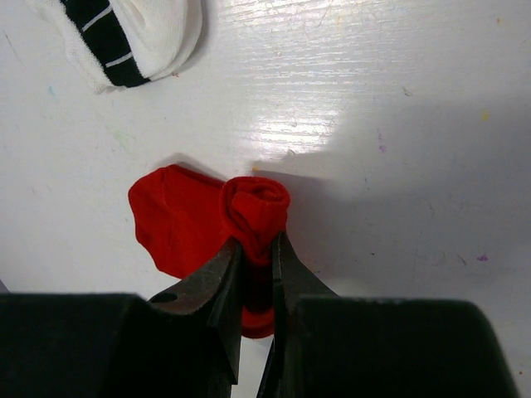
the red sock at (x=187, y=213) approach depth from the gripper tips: 2.1 centimetres
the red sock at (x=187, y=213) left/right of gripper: left
